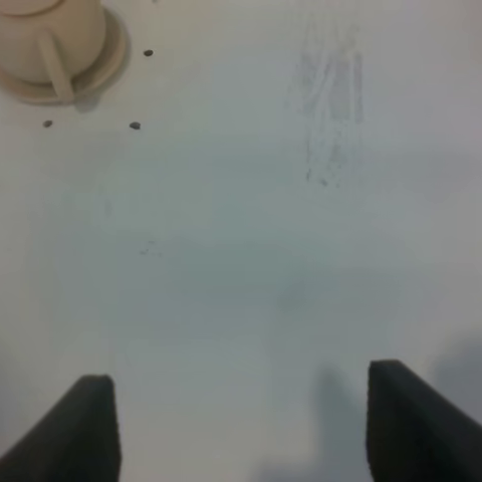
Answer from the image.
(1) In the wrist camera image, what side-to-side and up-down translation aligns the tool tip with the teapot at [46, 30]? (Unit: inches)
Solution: left by 4.1; up by 1.8
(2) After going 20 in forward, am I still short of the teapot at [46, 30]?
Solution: No.
